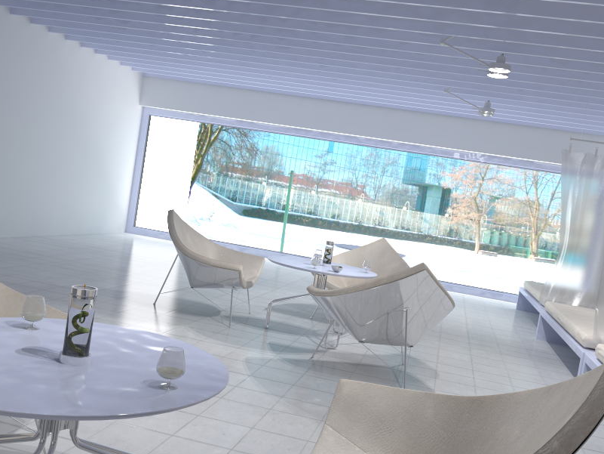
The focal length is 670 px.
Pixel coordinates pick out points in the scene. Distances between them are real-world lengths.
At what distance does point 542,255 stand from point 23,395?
34.4 ft

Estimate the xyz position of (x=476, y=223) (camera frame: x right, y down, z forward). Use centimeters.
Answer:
(291, -6, 1106)

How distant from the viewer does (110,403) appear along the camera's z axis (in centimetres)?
140

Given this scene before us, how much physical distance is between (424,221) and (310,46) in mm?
5328

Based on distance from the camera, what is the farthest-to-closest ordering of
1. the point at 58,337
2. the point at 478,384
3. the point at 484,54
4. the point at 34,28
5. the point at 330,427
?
the point at 34,28 > the point at 484,54 > the point at 478,384 > the point at 330,427 > the point at 58,337

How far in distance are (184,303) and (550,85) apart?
4240 millimetres

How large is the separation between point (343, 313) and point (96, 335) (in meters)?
2.18

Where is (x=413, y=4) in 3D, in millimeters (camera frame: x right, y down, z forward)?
(832, -1651, 4993)

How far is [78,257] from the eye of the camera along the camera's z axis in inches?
282

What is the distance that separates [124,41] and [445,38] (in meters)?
3.96

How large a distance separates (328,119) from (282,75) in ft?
4.95

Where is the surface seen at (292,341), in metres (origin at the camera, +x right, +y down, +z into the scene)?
(-0.07, 0.80, 4.71)

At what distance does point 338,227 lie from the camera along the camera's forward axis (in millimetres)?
11577

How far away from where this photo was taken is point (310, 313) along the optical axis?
596cm

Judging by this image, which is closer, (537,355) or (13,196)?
(537,355)

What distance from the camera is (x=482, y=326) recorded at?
6.73 m

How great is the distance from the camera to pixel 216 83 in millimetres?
10138

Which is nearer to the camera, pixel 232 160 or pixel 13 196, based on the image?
pixel 13 196

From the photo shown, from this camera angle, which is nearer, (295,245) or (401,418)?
(401,418)

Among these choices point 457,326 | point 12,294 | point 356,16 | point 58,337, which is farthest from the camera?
point 457,326

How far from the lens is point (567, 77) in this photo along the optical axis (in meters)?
6.07

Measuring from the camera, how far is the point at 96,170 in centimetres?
954

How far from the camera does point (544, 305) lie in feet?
21.8
